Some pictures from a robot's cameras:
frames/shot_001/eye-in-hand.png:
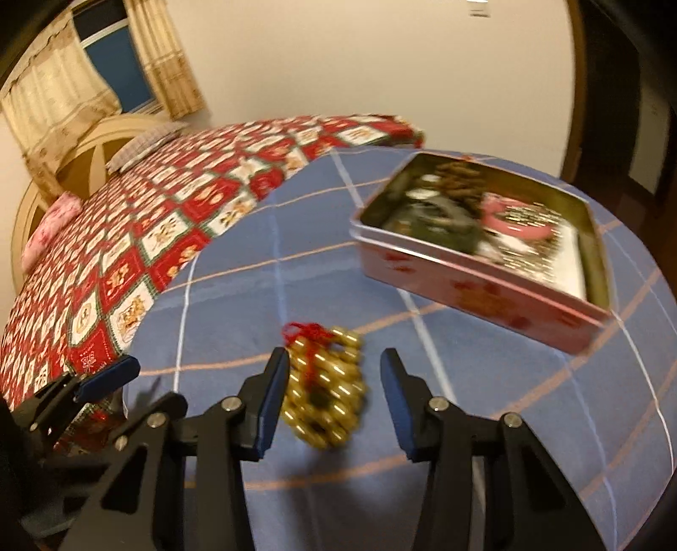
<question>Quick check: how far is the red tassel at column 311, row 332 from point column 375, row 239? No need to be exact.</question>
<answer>Roughly 7 cm</answer>
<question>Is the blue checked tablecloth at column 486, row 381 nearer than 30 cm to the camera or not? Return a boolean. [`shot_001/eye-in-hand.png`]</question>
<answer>True</answer>
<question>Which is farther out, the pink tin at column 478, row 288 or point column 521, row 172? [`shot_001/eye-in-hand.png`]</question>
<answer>Point column 521, row 172</answer>
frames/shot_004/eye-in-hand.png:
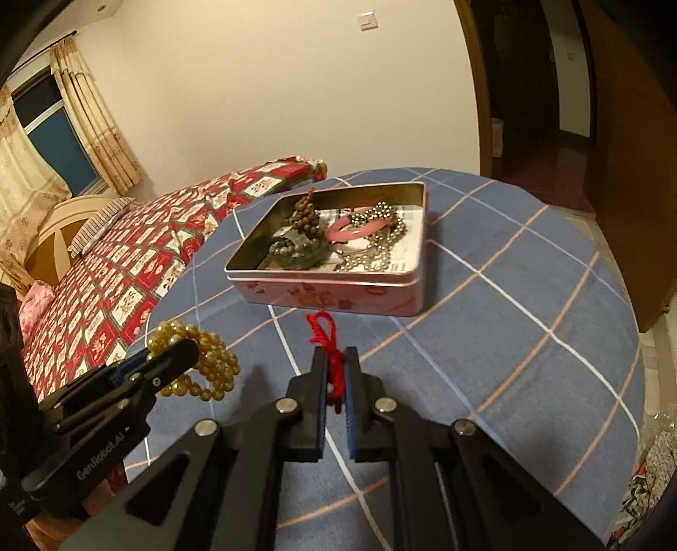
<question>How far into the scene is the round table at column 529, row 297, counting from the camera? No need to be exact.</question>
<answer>Roughly 17 cm</answer>
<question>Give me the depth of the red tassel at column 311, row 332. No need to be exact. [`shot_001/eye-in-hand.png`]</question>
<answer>Roughly 16 cm</answer>
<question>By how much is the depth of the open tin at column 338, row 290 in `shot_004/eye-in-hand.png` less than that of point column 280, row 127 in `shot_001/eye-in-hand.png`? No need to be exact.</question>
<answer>34 cm</answer>
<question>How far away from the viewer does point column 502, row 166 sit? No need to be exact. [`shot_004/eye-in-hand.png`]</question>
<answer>Roughly 140 cm</answer>
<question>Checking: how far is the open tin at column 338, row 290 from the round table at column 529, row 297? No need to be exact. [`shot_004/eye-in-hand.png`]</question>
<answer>Roughly 17 cm</answer>
